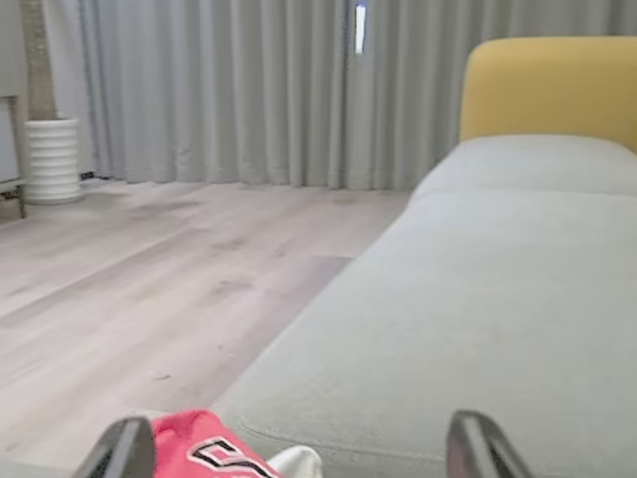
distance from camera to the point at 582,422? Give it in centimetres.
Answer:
roughly 52.4 centimetres
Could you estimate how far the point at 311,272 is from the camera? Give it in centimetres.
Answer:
roughly 222.8 centimetres
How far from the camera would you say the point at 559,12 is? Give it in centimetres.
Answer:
roughly 336.6 centimetres
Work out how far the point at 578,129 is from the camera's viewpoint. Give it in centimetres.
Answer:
roughly 259.1 centimetres
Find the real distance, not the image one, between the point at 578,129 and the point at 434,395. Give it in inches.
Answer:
roughly 87.6 inches
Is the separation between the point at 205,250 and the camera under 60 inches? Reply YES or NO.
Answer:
NO
